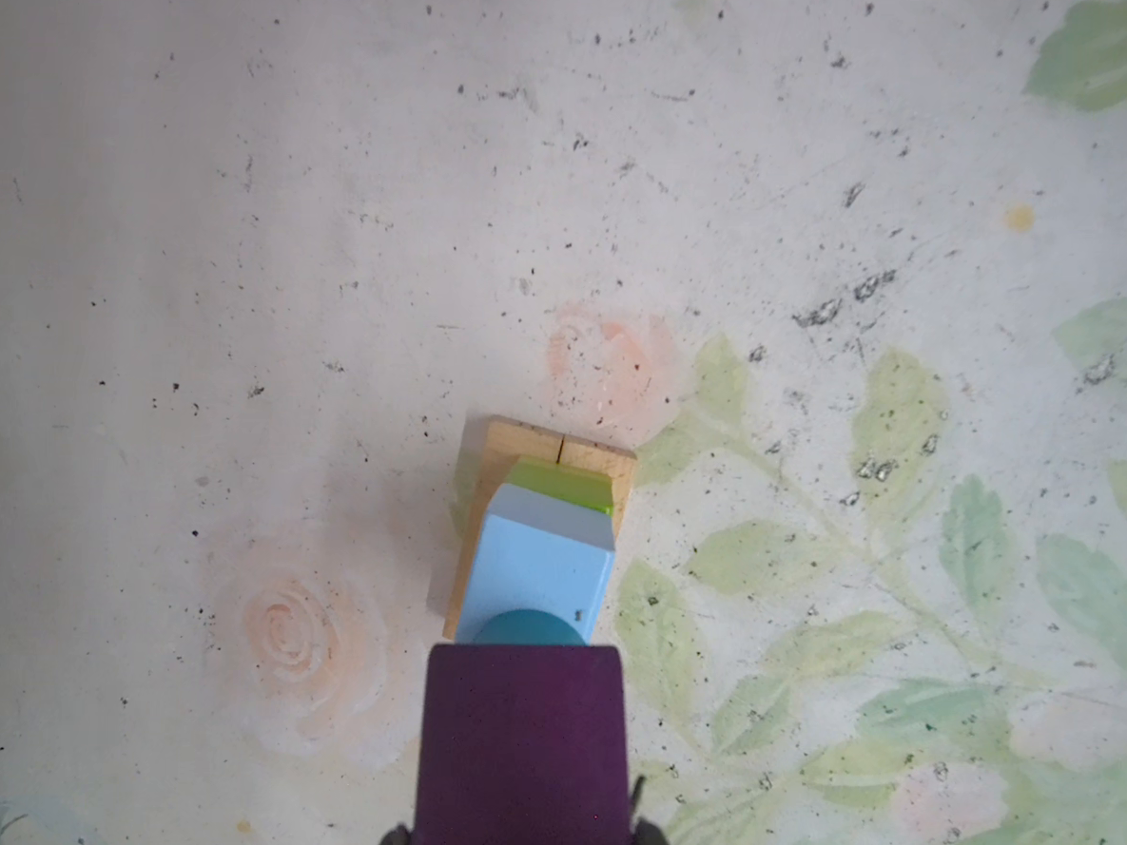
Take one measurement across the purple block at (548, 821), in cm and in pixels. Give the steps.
Actual span: about 2.9 cm
Edges: (415, 819), (630, 823)
Span in the image = sqrt((630 - 415)^2 + (823 - 819)^2) = 215 px
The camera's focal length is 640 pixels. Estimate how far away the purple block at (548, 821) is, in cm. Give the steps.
Depth = focal length * actual span / span in the image = 640 * 2.9 / 215 = 8.6 cm
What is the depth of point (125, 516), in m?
0.246
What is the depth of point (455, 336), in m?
0.218
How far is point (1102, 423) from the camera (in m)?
0.202
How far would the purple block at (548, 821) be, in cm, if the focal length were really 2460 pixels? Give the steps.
Depth = focal length * actual span / span in the image = 2460 * 2.9 / 215 = 33.2 cm
